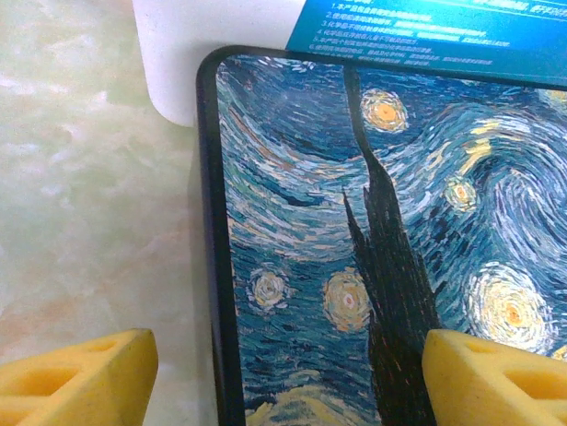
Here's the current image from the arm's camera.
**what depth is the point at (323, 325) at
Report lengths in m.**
Approximately 0.092 m

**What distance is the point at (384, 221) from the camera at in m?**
Approximately 0.107 m

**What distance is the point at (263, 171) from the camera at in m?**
Approximately 0.101 m

